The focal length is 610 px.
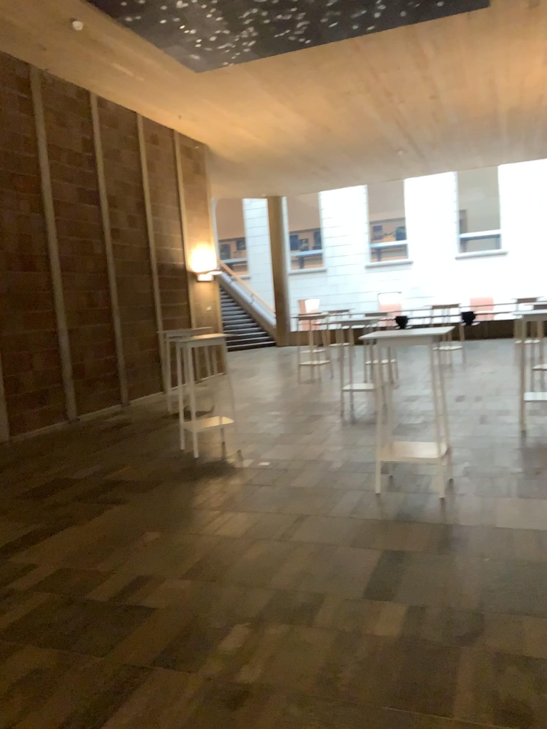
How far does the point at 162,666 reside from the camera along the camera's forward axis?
252 cm

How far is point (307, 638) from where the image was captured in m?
2.63

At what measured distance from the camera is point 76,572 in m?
3.50

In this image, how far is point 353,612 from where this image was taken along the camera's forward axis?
282cm

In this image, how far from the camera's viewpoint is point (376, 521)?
155 inches

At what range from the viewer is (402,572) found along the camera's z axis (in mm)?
3184

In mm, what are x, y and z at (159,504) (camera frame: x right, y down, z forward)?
(-862, 1061, 4566)

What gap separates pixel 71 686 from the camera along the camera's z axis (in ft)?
7.97

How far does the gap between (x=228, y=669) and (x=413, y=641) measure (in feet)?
2.55

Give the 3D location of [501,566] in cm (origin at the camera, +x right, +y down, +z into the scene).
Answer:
(118, 107, 319)

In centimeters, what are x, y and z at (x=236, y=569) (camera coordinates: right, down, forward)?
(-21, 114, 335)

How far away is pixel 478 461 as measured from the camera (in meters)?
4.95

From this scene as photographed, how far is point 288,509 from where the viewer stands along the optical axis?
14.0ft

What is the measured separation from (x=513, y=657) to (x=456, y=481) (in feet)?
7.35
